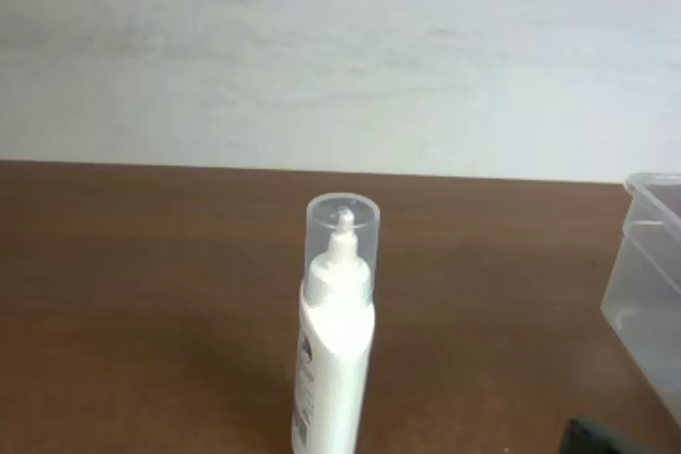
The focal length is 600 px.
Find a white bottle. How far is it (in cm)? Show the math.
Position in the image: (336, 344)
Edge pixels: (298, 338), (372, 343)
Span in pixels = sqrt((372 - 298)**2 + (343 - 338)**2) = 74 px
Physical span ~ 3.1 cm
Depth = focal length * physical span / span in pixels = 600 * 3.1 / 74 = 25.1 cm
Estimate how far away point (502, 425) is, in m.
0.33
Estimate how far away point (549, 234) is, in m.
0.52
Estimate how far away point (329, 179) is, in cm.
60.8
